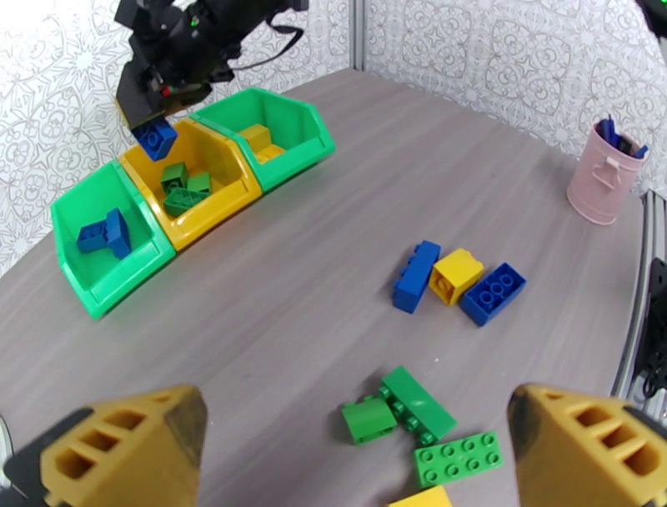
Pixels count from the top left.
Quick one: left or right to back the gripper off from the yellow lego seen at [457, 272]? left
To place the pink cup at the blue lego seen at [498, 288], which direction across the image would it travel, left or right? left
Which way should someone move the yellow-orange bin seen at [204, 150] so it appears centred left-to-right in the photo, with the camera unchanged? right
